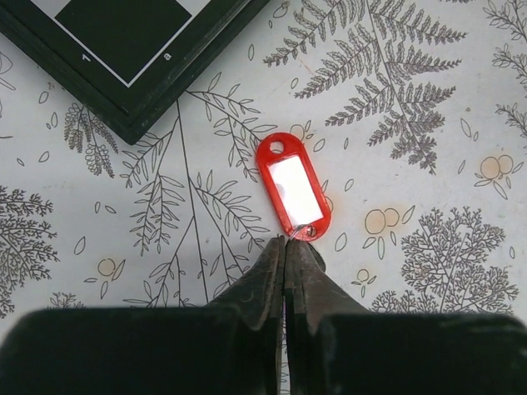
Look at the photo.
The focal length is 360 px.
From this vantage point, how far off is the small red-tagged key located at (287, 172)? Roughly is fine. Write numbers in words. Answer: Sixteen centimetres
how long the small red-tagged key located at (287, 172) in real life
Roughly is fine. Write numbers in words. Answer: Five centimetres
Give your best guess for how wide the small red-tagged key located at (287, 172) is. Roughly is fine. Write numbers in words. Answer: Two centimetres
